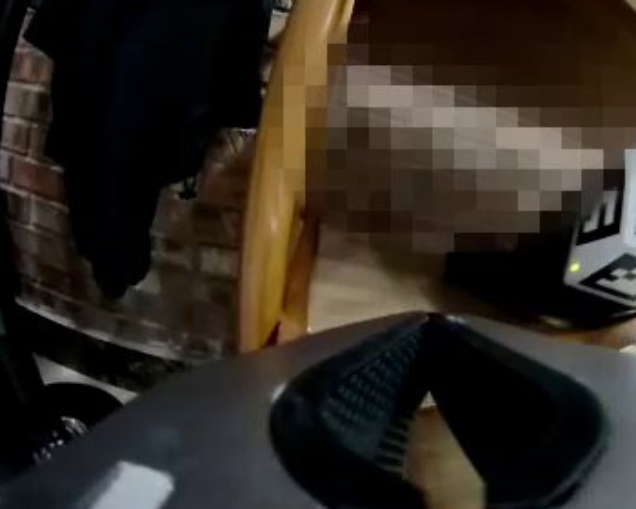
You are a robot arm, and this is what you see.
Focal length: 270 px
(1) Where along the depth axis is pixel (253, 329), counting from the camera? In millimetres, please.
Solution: 128 mm
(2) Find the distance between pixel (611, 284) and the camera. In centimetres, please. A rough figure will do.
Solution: 11 cm
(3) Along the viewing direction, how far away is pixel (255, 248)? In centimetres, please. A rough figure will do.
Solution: 11 cm
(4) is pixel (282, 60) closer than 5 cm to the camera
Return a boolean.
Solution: False
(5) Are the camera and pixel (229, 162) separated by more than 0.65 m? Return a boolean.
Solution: False
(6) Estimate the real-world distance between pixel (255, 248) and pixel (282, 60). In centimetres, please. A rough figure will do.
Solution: 7 cm
